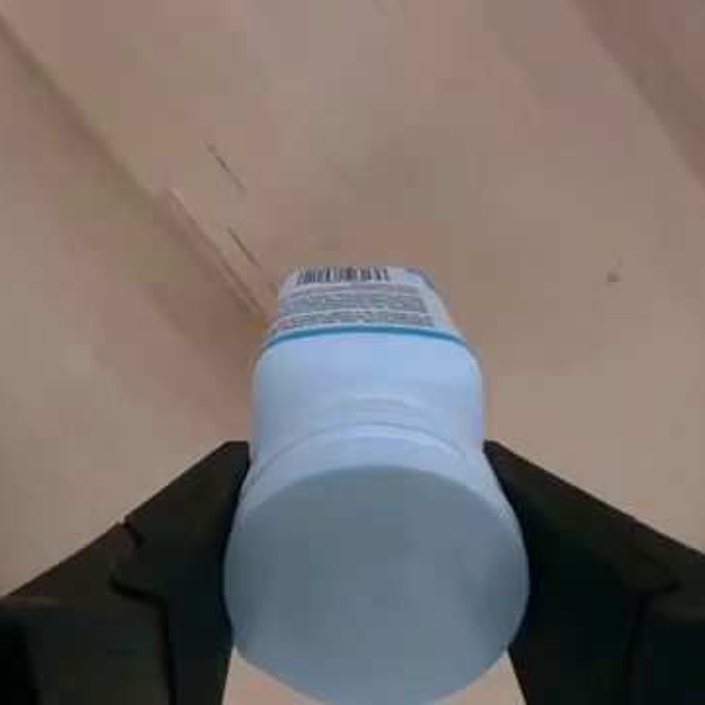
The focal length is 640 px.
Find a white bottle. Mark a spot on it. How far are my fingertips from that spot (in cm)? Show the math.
Where the fingertips would meet: at (365, 468), depth ≈ 10.9 cm
White bottle: at (376, 557), depth ≈ 7.7 cm
Forward = object depth − fingertip depth = 7.7 − 10.9 = -3.2 cm
Right of the fingertips ≈ -0.2 cm
Down from the fingertips ≈ 0.5 cm
Distance = √(forward² + right² + down²) = √((-3.2)² + (-0.2)² + 0.5²) = 3.2 cm
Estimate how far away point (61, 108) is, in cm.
18.0
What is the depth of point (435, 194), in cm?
17.3
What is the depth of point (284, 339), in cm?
10.0
